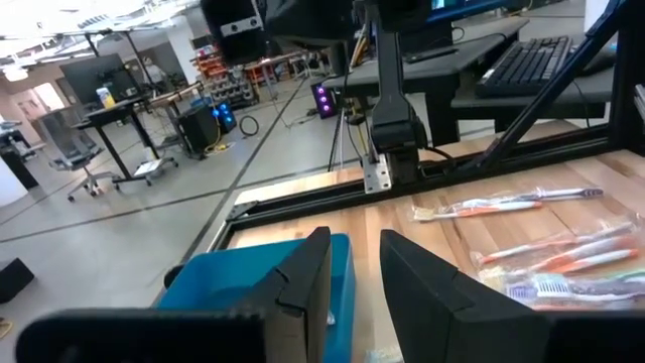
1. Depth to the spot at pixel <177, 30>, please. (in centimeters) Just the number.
501.4
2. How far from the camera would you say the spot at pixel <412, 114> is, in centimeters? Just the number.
55.4
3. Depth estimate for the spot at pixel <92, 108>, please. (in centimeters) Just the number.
358.3
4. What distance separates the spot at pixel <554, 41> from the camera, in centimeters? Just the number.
93.5
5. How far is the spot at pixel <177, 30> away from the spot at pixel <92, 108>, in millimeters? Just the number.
2120
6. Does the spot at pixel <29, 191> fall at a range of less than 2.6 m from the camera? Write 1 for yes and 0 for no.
0
